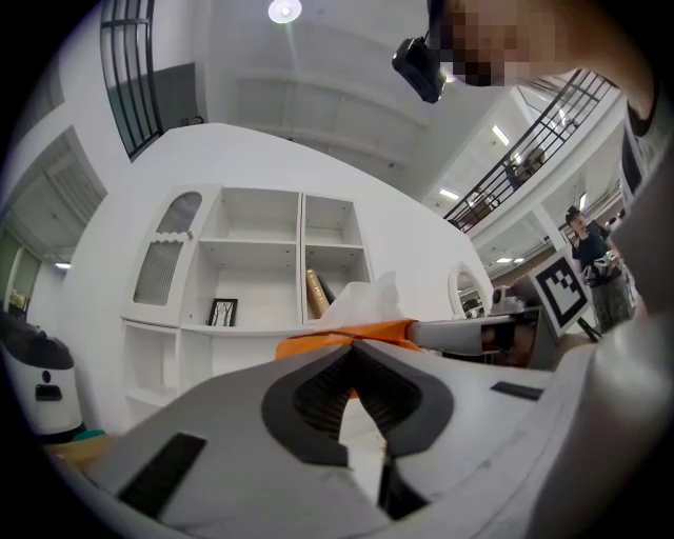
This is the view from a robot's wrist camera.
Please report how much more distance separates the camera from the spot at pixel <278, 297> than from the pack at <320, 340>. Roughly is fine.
0.55m

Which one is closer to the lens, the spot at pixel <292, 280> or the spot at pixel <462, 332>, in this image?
the spot at pixel <462, 332>

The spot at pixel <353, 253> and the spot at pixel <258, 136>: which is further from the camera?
the spot at pixel <258, 136>

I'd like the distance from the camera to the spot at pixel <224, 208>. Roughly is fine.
0.67m

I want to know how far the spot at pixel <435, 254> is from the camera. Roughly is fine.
1.23m

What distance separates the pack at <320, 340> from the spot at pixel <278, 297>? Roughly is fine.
0.61m

